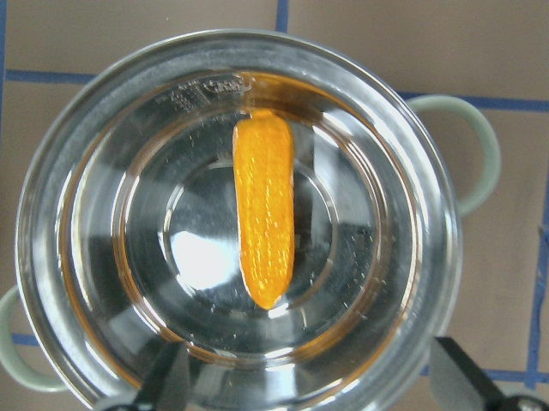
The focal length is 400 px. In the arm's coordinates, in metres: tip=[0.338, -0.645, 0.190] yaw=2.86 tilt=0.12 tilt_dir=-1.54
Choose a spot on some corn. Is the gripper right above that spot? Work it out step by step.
Corn: at (262, 137)
Where the gripper would land: (300, 284)
Offset right in the picture: about -0.024 m
Offset up in the picture: about 0.105 m
Picture right, in the arm's axes = (cos(yaw), sin(yaw)) = (cos(2.86), sin(2.86)) = (-0.961, 0.278)
Picture up, in the arm's axes = (-sin(yaw), cos(yaw)) = (-0.278, -0.961)
Move = offset right * picture right + offset up * picture up = -0.024 * (-0.961, 0.278) + 0.105 * (-0.278, -0.961) = (-0.006, -0.108) m
New position = tip + move = (0.338, -0.645) + (-0.006, -0.108) = (0.332, -0.753) m
Distance to move = sqrt((-0.006)^2 + (-0.108)^2) = 0.108 m
Lined up (within 0.02 m)? 0.108 >= 0.02, so no
